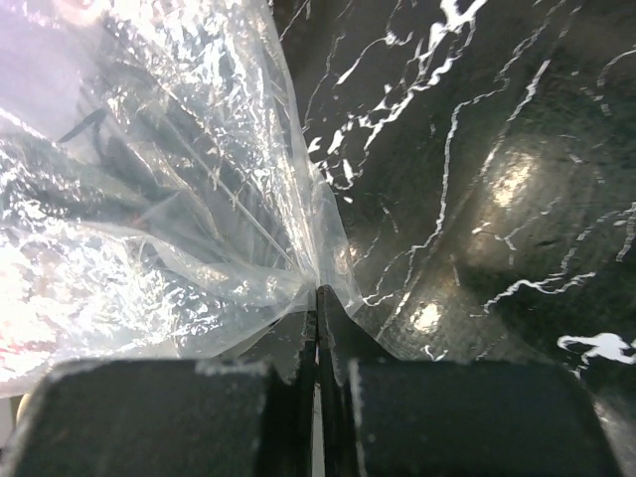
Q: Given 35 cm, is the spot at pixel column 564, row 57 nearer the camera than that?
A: Yes.
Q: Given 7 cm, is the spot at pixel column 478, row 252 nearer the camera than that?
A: No.
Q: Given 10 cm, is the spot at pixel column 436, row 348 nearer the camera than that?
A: No.
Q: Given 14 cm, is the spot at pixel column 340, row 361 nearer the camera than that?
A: Yes.
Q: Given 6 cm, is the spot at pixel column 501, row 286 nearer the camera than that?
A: No.
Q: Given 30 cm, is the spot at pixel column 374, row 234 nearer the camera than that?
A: Yes.
